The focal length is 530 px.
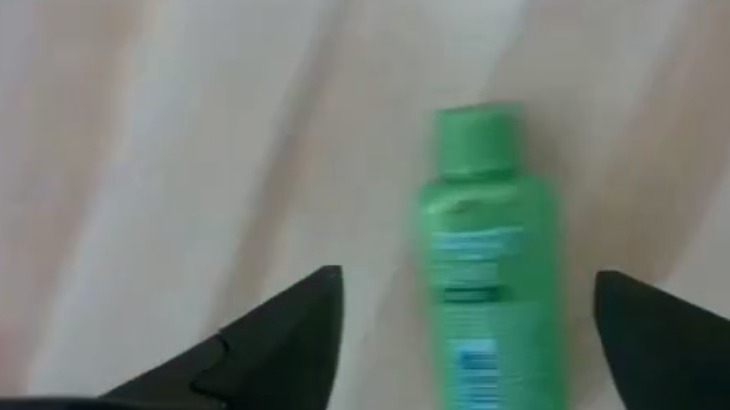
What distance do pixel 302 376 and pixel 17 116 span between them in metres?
0.12

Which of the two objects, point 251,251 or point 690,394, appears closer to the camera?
point 690,394

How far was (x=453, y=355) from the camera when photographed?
0.14 metres

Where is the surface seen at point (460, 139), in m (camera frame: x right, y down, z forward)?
(0.024, -0.016, 0.129)

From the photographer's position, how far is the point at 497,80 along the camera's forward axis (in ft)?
0.48

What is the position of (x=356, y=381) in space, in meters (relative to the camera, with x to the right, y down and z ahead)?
(-0.003, 0.057, 0.173)

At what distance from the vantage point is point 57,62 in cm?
15.2

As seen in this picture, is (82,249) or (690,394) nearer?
(690,394)

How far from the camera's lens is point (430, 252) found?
137 mm

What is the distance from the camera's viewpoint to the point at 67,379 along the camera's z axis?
17.7 centimetres

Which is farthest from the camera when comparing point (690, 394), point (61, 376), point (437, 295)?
point (61, 376)

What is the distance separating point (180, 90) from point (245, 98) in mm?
18

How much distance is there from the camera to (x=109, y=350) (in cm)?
17.4

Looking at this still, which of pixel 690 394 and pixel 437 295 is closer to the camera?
pixel 690 394

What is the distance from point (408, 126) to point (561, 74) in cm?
4.6

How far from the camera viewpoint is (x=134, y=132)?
0.15 metres

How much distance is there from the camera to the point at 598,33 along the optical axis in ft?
0.46

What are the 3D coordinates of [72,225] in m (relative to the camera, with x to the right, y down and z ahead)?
(-0.085, 0.006, 0.164)

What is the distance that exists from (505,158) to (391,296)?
0.06m

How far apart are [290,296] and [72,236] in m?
0.10

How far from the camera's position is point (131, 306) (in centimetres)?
17.0

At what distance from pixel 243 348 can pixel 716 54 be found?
5.89 inches

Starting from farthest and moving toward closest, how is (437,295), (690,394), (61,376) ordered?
(61,376) → (437,295) → (690,394)
